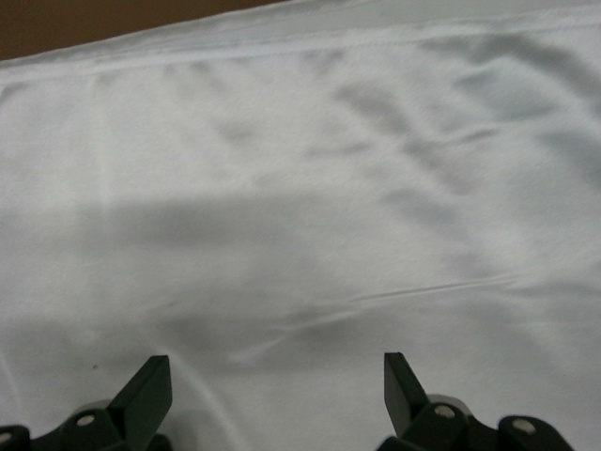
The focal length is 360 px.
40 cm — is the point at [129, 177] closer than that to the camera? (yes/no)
yes
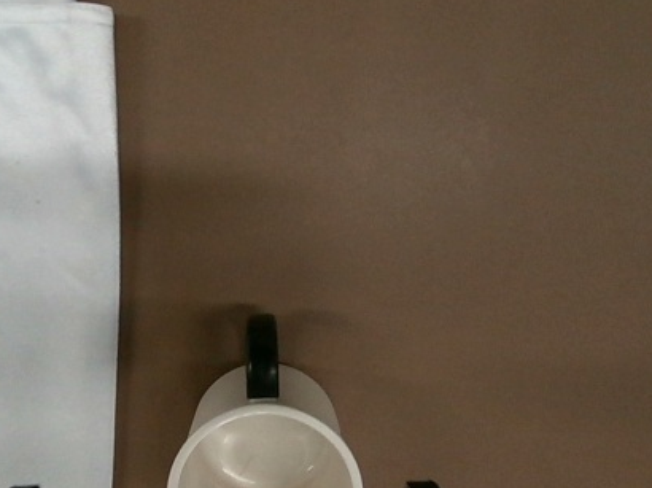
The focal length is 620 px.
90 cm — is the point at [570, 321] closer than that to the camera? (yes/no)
yes
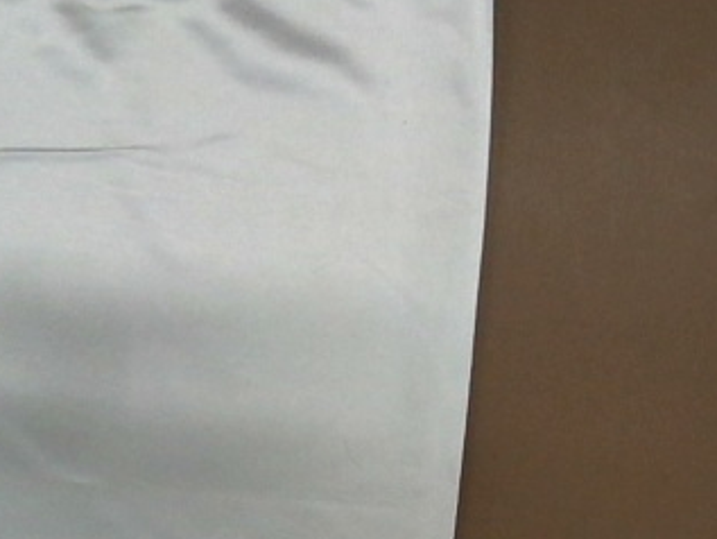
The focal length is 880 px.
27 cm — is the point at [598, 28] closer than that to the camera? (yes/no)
no
